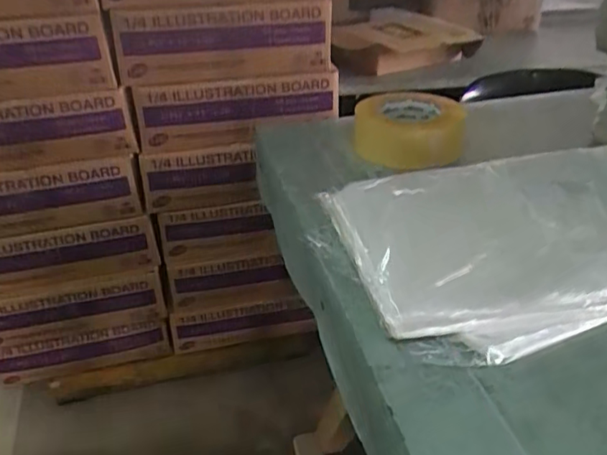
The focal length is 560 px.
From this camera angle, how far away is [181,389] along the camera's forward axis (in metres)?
1.55

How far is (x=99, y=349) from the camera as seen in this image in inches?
55.69

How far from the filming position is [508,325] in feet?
1.39

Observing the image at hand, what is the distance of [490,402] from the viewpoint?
0.38 metres

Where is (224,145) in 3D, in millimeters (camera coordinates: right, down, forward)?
(-182, -189, 1296)

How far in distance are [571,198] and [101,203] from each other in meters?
0.98

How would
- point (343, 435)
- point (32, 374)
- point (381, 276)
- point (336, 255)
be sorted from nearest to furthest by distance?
1. point (381, 276)
2. point (336, 255)
3. point (343, 435)
4. point (32, 374)

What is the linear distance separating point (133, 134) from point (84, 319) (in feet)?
1.52

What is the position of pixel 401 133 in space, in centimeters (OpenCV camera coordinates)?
(12.5, -12.0, 71.4)

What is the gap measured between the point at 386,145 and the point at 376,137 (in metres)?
0.02

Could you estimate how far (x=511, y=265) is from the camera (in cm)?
47.1

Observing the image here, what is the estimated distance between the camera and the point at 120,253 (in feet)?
4.19

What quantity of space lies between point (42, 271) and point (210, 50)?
0.62 meters

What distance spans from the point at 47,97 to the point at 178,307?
55.4 centimetres

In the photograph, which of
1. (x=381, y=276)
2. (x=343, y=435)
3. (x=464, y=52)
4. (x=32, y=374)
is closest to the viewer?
(x=381, y=276)

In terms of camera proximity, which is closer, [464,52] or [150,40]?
[150,40]

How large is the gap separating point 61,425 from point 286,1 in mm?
1221

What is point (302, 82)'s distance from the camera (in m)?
1.30

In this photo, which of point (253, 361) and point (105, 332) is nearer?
point (105, 332)

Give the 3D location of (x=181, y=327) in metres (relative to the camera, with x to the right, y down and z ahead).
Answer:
(-0.306, 0.251, 1.411)

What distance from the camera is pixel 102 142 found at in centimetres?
117.0

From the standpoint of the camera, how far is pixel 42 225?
1215 mm

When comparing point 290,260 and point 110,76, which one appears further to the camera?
point 110,76
